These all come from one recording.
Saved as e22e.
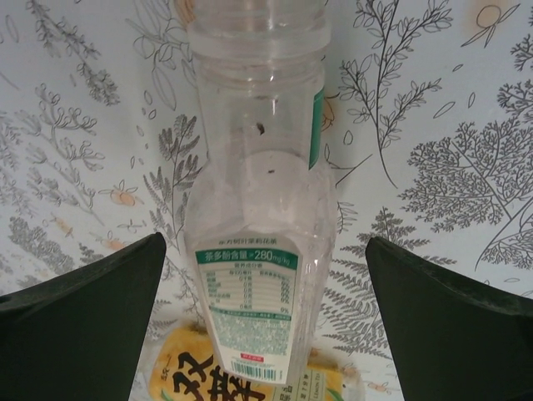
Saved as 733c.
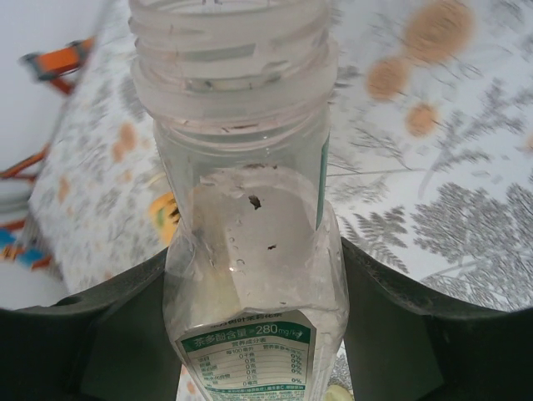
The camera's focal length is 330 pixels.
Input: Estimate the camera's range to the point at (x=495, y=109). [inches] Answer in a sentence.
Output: It's roughly 7.9 inches from the lens.
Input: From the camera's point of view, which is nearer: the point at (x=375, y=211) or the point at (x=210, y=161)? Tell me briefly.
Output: Closer: the point at (x=210, y=161)
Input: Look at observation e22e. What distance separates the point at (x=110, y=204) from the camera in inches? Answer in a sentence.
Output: It's about 8.6 inches away.
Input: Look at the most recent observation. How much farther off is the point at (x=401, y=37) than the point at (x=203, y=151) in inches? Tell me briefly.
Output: Something like 5.4 inches.
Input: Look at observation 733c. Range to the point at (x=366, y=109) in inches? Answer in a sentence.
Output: That's 9.7 inches.
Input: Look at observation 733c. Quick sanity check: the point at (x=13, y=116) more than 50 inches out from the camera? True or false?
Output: False
